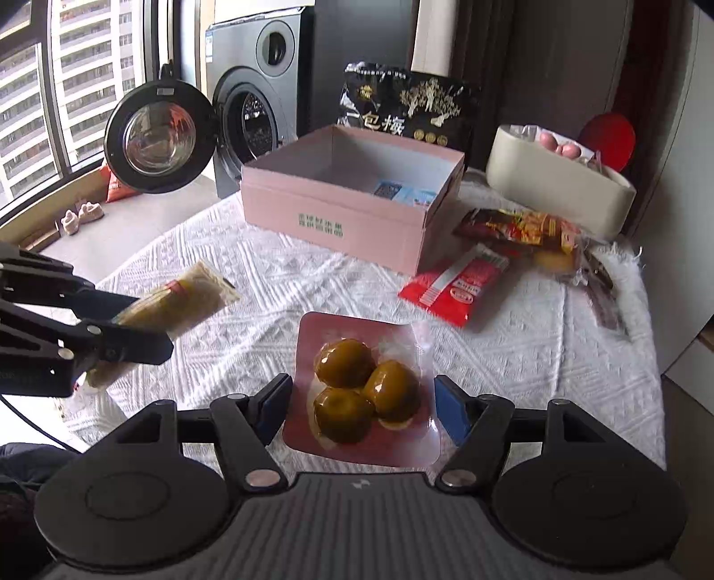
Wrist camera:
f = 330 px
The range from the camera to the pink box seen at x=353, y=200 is 0.279 m.
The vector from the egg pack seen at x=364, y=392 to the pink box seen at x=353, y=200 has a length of 0.194 m.
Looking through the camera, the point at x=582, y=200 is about 0.389 m away.
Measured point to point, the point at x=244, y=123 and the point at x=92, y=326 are 1.333 m apart.
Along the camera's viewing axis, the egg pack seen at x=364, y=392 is 0.130 m out.
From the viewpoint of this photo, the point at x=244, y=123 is 1.158 m away.
